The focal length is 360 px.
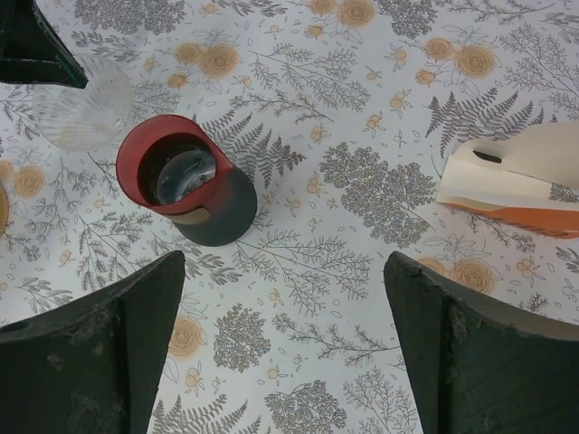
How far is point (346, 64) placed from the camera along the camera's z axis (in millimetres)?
402

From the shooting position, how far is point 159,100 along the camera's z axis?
1.369 feet

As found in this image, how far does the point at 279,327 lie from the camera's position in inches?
13.62

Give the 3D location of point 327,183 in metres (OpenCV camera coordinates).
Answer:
(0.042, -0.037, 0.373)

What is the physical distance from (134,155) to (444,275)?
29.7 cm

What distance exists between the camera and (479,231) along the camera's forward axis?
34.6cm

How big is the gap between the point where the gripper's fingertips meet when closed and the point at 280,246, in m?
0.215

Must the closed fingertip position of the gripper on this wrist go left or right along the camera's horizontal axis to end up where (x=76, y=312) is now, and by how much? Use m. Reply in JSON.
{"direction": "left", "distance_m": 0.049}

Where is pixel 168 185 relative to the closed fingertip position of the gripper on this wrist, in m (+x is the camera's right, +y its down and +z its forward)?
(-0.108, -0.048, 0.177)

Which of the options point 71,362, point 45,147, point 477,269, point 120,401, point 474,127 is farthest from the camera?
point 45,147

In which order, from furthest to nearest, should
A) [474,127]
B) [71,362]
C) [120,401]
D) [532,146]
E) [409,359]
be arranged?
[474,127]
[532,146]
[409,359]
[120,401]
[71,362]

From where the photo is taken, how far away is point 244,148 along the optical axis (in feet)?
1.286

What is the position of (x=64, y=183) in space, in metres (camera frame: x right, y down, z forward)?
(-0.258, -0.040, 0.406)

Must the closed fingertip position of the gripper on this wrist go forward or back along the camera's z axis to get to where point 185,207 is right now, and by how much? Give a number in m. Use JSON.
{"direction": "forward", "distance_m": 0.112}

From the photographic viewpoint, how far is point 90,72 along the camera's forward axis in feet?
1.410

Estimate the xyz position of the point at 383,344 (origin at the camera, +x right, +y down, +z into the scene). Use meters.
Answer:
(0.090, 0.119, 0.333)

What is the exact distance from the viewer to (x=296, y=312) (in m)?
0.348

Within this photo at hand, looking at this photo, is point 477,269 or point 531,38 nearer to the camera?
point 477,269

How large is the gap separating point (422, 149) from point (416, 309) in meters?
0.293

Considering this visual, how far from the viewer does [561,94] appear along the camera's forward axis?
36.8 cm

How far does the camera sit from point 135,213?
38.9 cm

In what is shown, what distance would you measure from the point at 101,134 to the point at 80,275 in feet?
0.541

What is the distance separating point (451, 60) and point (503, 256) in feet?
0.721

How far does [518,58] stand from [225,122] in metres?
0.329

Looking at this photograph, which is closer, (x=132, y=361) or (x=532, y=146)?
(x=132, y=361)

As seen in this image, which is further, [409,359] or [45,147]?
[45,147]

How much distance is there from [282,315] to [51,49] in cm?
32.0
